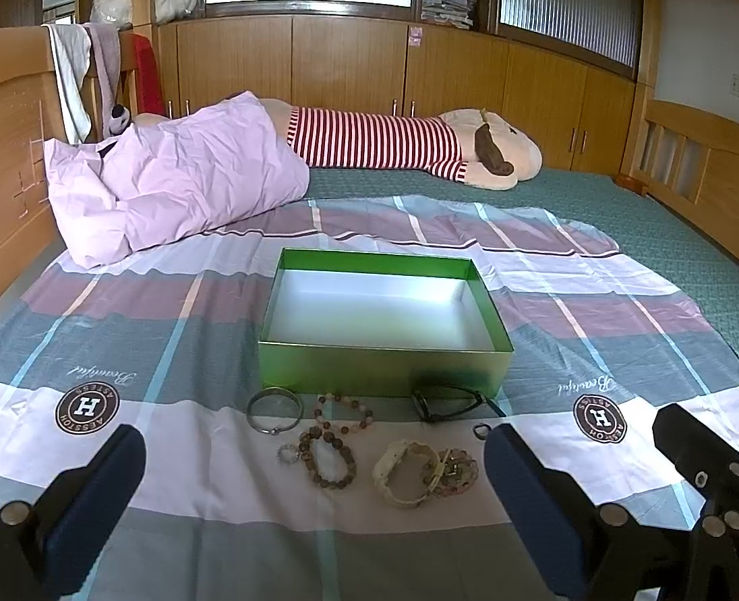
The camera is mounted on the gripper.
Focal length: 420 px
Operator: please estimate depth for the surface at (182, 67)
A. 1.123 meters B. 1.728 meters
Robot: A. 1.123 meters
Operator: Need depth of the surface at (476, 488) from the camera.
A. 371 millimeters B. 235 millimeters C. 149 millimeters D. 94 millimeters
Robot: A. 371 millimeters
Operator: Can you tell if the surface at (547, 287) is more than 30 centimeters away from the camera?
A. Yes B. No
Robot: A. Yes
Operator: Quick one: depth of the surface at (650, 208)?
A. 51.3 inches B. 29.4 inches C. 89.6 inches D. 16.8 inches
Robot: A. 51.3 inches
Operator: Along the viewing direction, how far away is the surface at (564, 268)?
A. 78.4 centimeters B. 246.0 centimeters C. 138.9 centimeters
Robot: A. 78.4 centimeters
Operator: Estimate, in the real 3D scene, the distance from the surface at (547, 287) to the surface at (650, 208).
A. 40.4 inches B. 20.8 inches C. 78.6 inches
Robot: A. 40.4 inches
